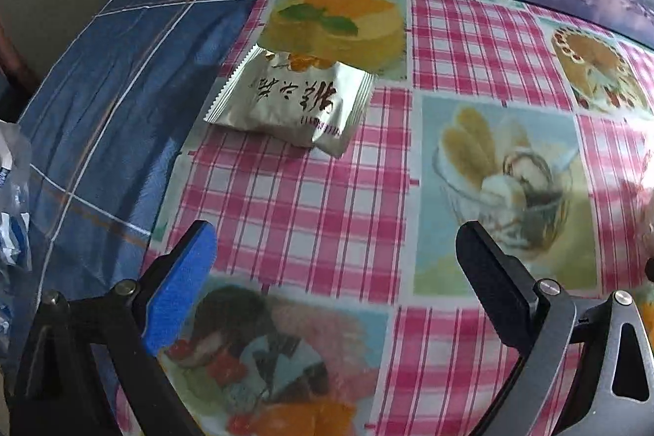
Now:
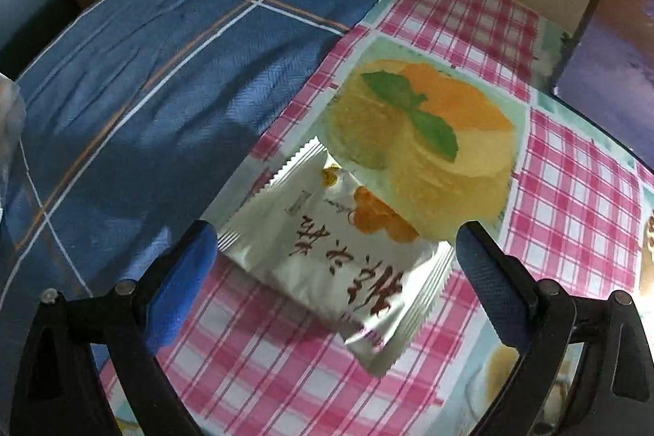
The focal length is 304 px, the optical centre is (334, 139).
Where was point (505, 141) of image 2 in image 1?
[392, 13]
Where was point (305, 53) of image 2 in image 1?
[236, 15]
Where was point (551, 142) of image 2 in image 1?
[433, 6]
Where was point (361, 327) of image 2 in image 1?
[317, 122]
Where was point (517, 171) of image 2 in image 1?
[408, 27]
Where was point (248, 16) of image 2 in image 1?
[189, 11]
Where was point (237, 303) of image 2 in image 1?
[233, 159]
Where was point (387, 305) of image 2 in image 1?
[329, 102]
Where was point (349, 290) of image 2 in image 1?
[301, 103]
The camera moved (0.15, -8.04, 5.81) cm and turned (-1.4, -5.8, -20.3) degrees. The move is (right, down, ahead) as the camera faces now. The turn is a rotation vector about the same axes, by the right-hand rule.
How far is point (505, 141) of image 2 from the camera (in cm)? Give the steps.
Match in image 1: (392, 13)
Lens distortion: too large to triangulate
Depth by eye ≈ 15.9 cm
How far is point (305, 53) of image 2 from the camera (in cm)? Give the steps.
Match in image 1: (236, 15)
Lens distortion: too large to triangulate
Depth by eye ≈ 18.9 cm
